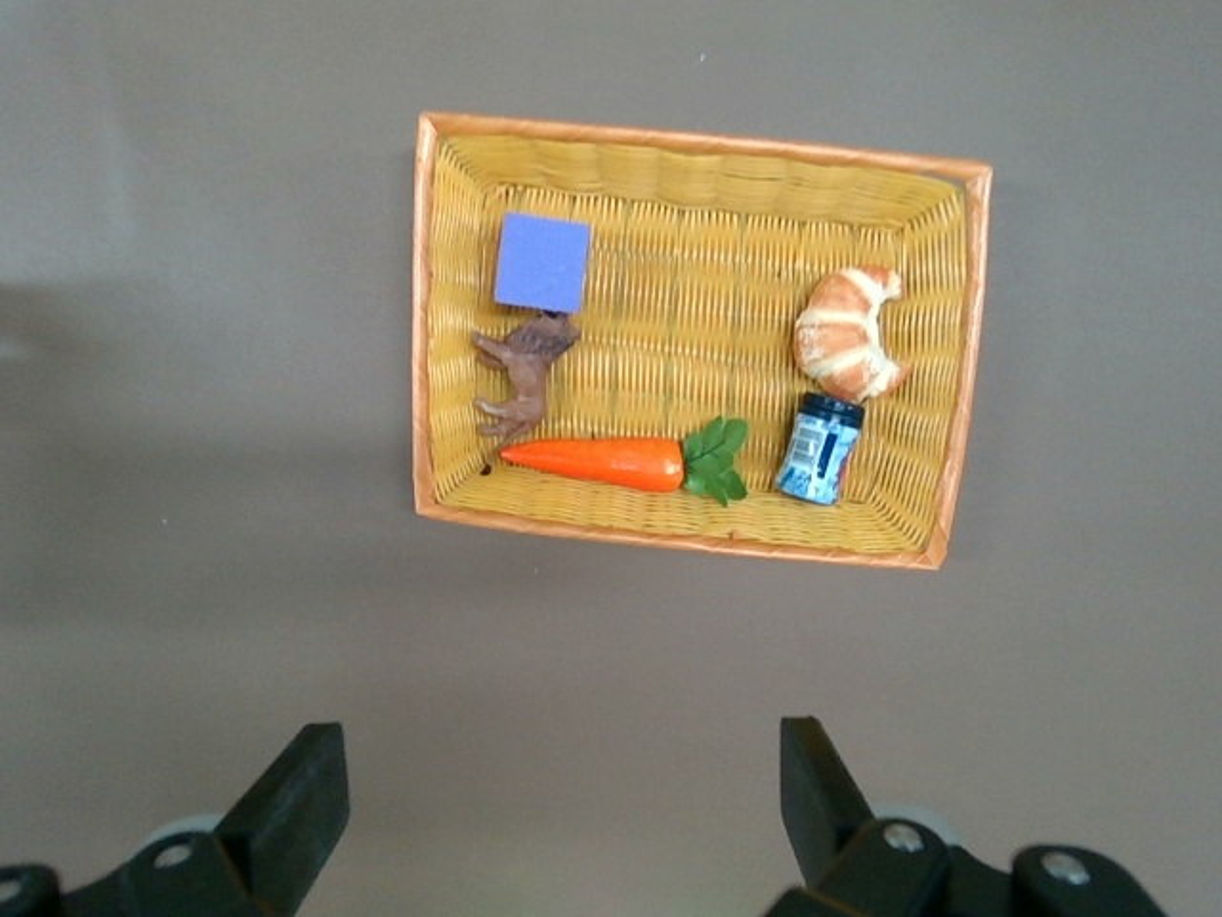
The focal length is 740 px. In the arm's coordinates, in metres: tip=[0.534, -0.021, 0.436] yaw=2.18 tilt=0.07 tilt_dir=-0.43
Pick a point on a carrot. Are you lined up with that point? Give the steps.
Carrot: at (642, 463)
Where the gripper would land: (627, 458)
Gap right in the image ≈ 0.012 m
Gap up in the image ≈ -0.004 m
Image right, in the arm's axes = (cos(yaw), sin(yaw)) = (cos(2.18), sin(2.18)) = (-0.572, 0.820)
Image up, in the arm's axes = (-sin(yaw), cos(yaw)) = (-0.820, -0.572)
Move = gap right * image right + gap up * image up = 0.012 * (-0.572, 0.820) + (-0.004) * (-0.820, -0.572) = (-0.004, 0.012) m
Goal = tip + move = (0.534, -0.021) + (-0.004, 0.012) = (0.530, -0.009) m
Length of the move = sqrt((-0.004)^2 + 0.012^2) = 0.013 m
Lined up (within 0.02 m)? 0.013 < 0.02, so yes
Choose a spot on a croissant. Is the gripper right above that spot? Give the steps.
Croissant: at (837, 348)
Where the gripper would land: (627, 458)
Gap right in the image ≈ 0.153 m
Gap up in the image ≈ 0.082 m
Image right, in the arm's axes = (cos(yaw), sin(yaw)) = (cos(2.18), sin(2.18)) = (-0.572, 0.820)
Image up, in the arm's axes = (-sin(yaw), cos(yaw)) = (-0.820, -0.572)
Move = gap right * image right + gap up * image up = 0.153 * (-0.572, 0.820) + 0.082 * (-0.820, -0.572) = (-0.155, 0.079) m
Goal = tip + move = (0.534, -0.021) + (-0.155, 0.079) = (0.379, 0.058) m
Length of the move = sqrt((-0.155)^2 + 0.079^2) = 0.174 m
Lined up (within 0.02 m)? 0.174 >= 0.02, so no
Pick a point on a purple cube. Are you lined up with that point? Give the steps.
Purple cube: at (545, 253)
Where the gripper would land: (627, 458)
Gap right in the image ≈ -0.054 m
Gap up in the image ≈ 0.150 m
Image right, in the arm's axes = (cos(yaw), sin(yaw)) = (cos(2.18), sin(2.18)) = (-0.572, 0.820)
Image up, in the arm's axes = (-sin(yaw), cos(yaw)) = (-0.820, -0.572)
Move = gap right * image right + gap up * image up = -0.054 * (-0.572, 0.820) + 0.150 * (-0.820, -0.572) = (-0.092, -0.130) m
Goal = tip + move = (0.534, -0.021) + (-0.092, -0.130) = (0.442, -0.151) m
Length of the move = sqrt((-0.092)^2 + (-0.130)^2) = 0.159 m
Lined up (within 0.02 m)? 0.159 >= 0.02, so no
